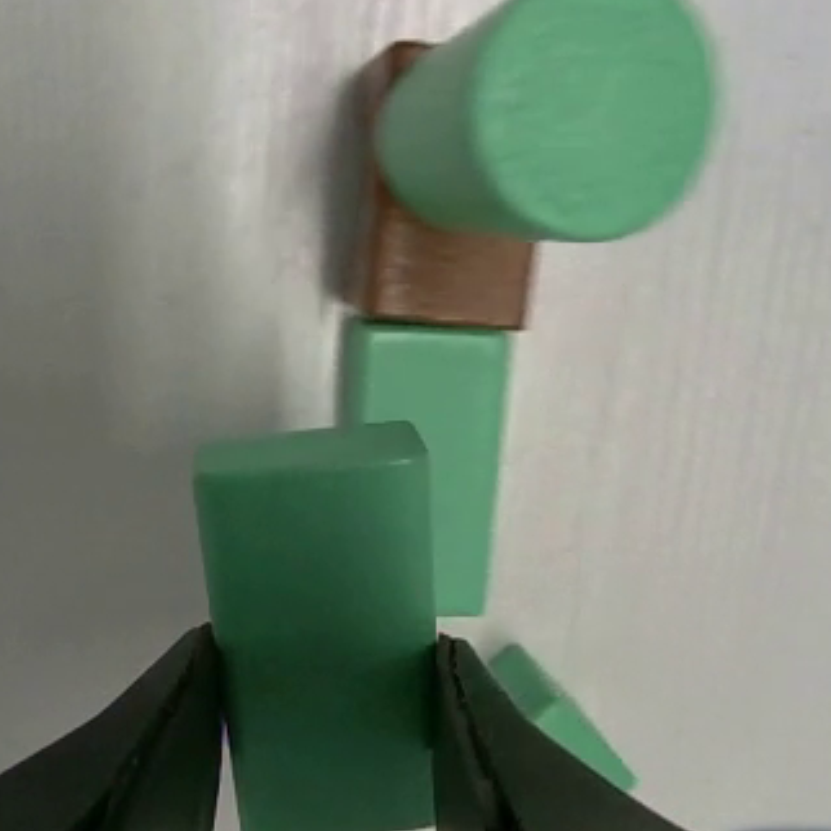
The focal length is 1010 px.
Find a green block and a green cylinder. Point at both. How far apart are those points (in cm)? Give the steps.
Green block: pixel (313, 520), depth: about 13.0 cm
Green cylinder: pixel (561, 120), depth: about 11.0 cm
Gap in the image plane: about 5.2 cm
Depth gap = 13.0 - 11.0 = 2.0 cm
Straight-line distance = sqrt(gap in the image plane^2 + depth gap^2) = sqrt(5.2^2 + 2.0^2) = 5.6 cm
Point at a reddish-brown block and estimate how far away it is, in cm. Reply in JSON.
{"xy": [421, 274], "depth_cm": 17.2}
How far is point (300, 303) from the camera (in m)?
0.199
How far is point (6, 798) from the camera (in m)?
0.086
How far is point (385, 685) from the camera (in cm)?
13.9
